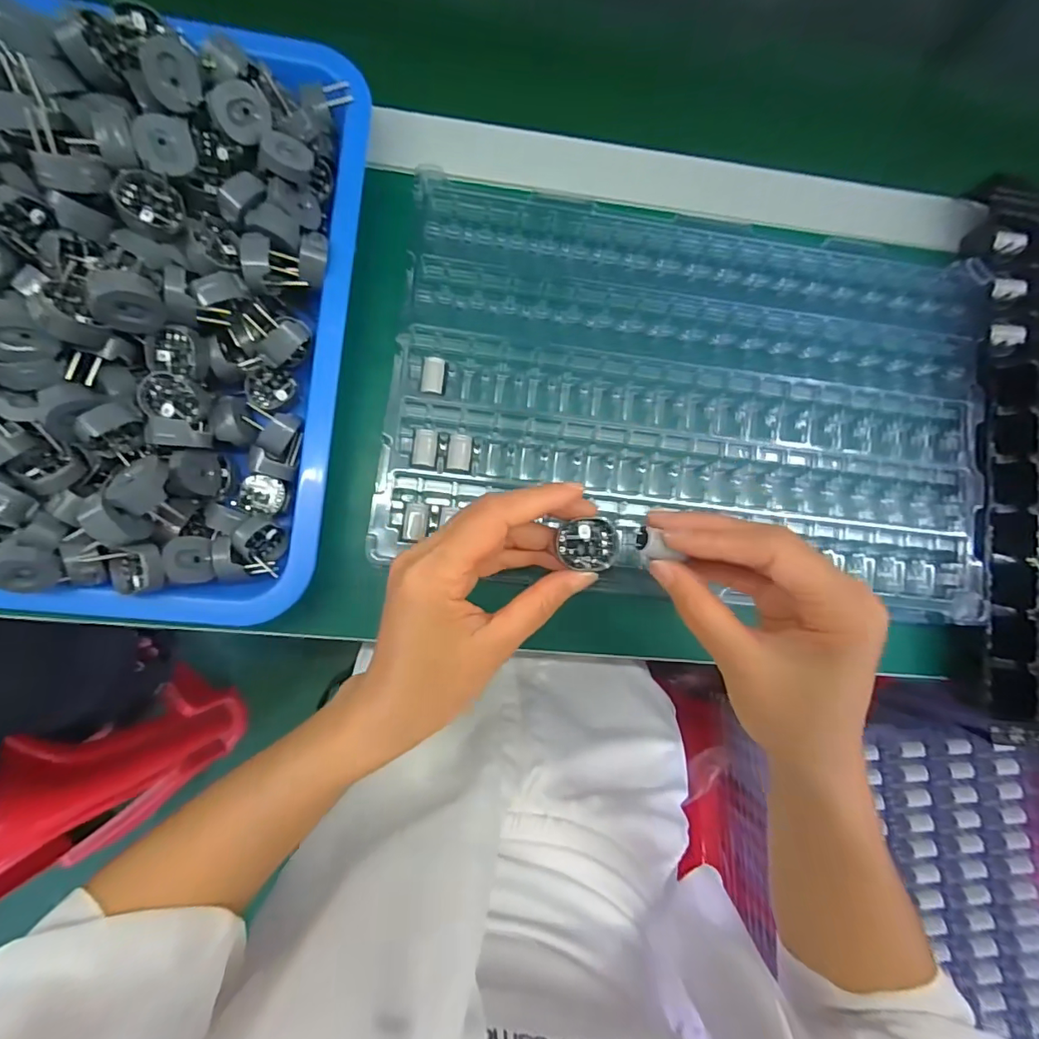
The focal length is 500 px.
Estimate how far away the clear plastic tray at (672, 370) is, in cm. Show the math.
Opposite edges: (394, 362), (977, 431)
Actual size ~ 35.7 cm
Size in pixels = sqrt((977 - 394)**2 + (431 - 362)**2) = 587 px
Distance from the camera = focal length * actual size / size in pixels = 500 * 35.7 / 587 = 30.4 cm
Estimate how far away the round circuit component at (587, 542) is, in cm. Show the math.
Opposite edges: (556, 545), (618, 545)
Actual size ~ 2.9 cm
Size in pixels = 618 - 556 = 62 px
Distance from the camera = focal length * actual size / size in pixels = 500 * 2.9 / 62 = 23.4 cm
